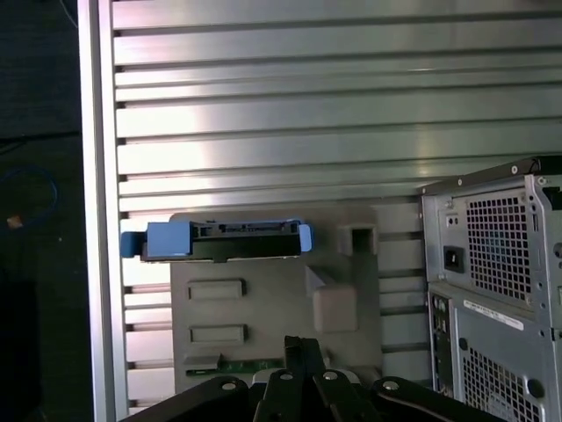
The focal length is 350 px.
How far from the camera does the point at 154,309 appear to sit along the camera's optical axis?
0.367 meters

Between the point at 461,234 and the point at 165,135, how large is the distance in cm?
31.5

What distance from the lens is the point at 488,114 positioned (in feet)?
1.253

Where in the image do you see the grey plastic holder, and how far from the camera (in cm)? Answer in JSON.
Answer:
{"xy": [264, 308], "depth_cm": 36.2}

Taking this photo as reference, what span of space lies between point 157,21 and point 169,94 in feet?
0.269

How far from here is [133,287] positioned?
37.0cm

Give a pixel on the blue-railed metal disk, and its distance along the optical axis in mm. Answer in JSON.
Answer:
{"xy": [220, 240], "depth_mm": 216}

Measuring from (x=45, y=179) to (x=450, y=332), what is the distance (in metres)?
1.321

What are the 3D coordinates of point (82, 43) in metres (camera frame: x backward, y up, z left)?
(-0.375, 0.187, 0.217)

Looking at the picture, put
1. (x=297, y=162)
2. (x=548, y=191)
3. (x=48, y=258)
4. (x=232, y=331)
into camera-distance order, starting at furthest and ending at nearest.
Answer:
(x=48, y=258) > (x=297, y=162) > (x=232, y=331) > (x=548, y=191)

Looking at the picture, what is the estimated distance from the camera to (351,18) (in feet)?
1.250

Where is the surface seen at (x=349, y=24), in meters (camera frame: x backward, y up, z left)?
(-0.381, 0.211, -0.075)

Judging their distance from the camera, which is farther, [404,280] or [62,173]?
[62,173]

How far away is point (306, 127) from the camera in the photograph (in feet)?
1.236

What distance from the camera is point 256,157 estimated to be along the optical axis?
1.230 feet

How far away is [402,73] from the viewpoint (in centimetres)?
38.2

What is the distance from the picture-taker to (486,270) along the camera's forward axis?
0.289m

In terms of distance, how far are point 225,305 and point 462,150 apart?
30.6cm

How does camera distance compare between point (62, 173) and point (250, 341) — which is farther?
point (62, 173)
